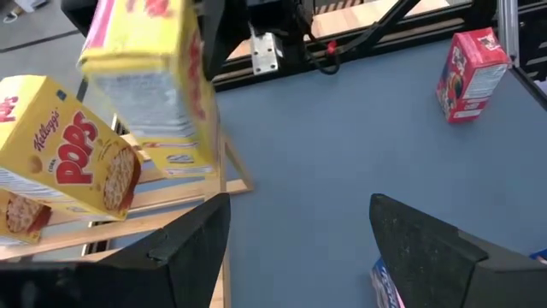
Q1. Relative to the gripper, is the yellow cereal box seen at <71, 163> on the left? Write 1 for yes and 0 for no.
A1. 1

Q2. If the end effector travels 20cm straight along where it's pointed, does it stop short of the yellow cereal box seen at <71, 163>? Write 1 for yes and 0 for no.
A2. 0

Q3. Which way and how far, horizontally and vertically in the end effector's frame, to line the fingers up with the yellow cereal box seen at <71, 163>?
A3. left: 16.8cm; down: 2.2cm

